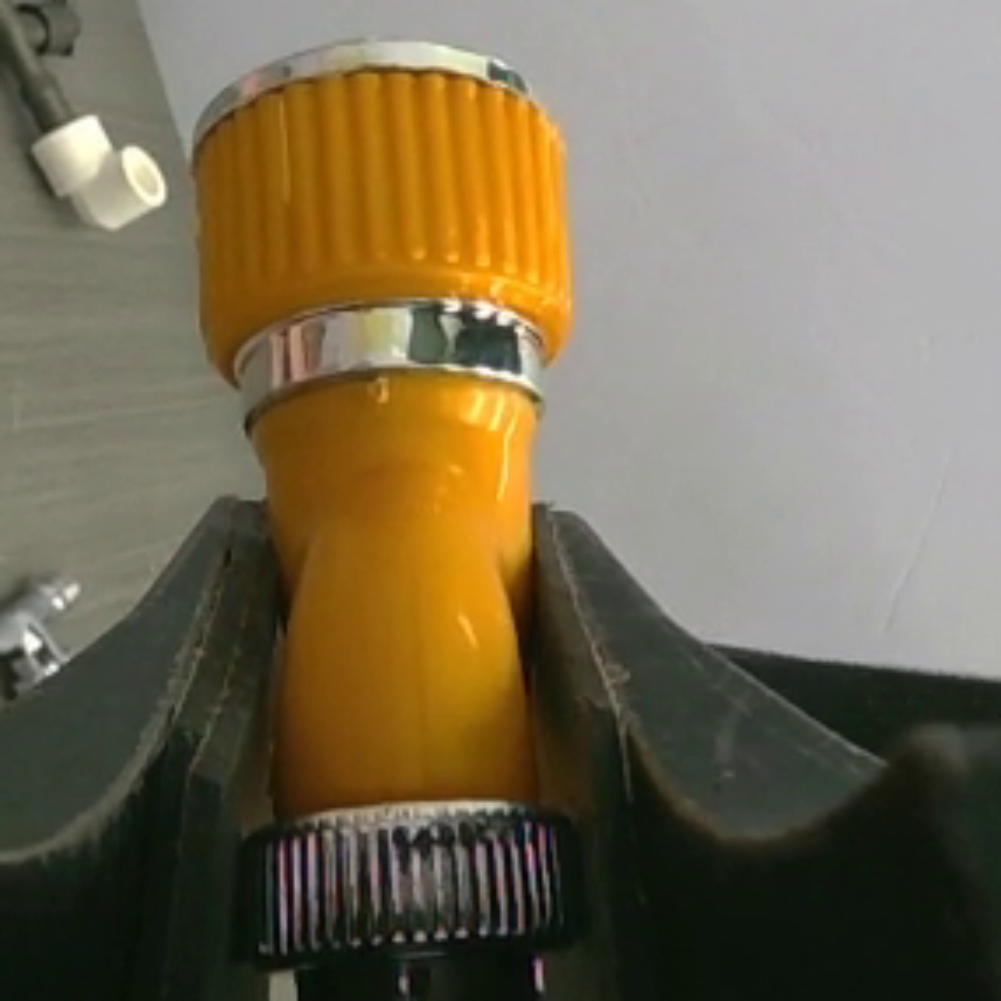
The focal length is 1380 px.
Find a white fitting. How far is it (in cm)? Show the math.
Position in the image: (103, 180)
Endpoints: (58, 130), (142, 214)
Size in pixels = √((142 − 58)² + (214 − 130)²) = 119 px
True size ≈ 6.0 cm
Depth = focal length × true size ÷ size in pixels = 1380 × 6.0 ÷ 119 = 69.6 cm
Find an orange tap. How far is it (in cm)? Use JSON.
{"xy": [383, 180], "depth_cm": 12.8}
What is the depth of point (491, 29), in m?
0.85
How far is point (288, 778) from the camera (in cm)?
11.0
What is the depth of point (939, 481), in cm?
75.5
